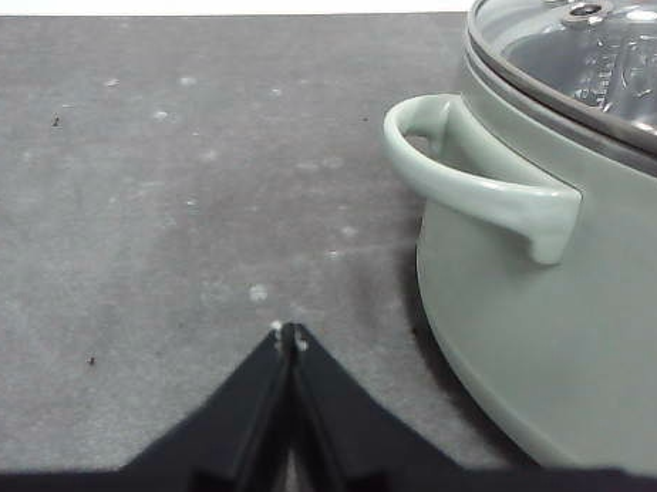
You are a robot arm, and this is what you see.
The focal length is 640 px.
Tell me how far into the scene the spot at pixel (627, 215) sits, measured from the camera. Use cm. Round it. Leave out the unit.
17
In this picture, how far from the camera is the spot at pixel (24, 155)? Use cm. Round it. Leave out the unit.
43
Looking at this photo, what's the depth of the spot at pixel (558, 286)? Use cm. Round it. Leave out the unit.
20
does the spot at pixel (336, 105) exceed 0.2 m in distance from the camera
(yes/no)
yes
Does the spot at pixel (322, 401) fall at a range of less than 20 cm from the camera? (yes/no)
yes
